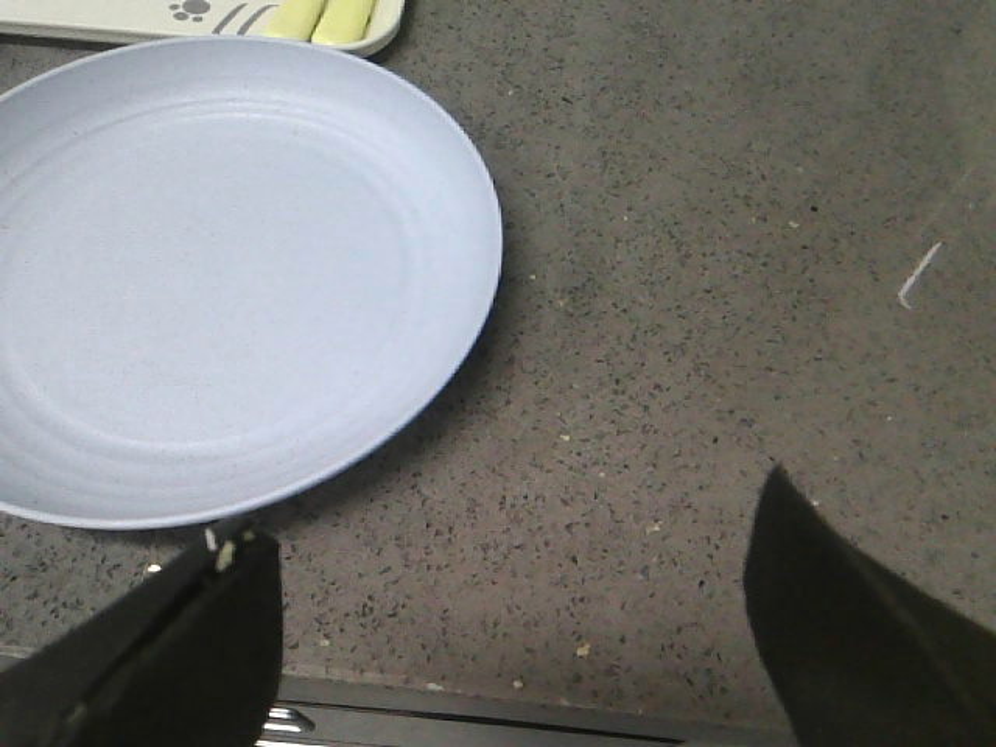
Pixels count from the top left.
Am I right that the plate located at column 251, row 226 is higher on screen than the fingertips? Yes.
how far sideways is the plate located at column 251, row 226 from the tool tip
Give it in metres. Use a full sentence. The lateral offset of the plate located at column 251, row 226 from the gripper fingertips is 0.105 m left.
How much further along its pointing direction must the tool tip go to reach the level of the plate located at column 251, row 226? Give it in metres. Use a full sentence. Along the tool axis, the plate located at column 251, row 226 sits beyond the tool tip by 0.218 m.
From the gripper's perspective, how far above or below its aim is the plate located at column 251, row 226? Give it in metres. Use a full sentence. Looking through the wrist camera, the vertical separation between the gripper's forward line and the plate located at column 251, row 226 is 0.009 m up.
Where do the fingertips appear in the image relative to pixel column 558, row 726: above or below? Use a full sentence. In the image, the fingertips are above pixel column 558, row 726.
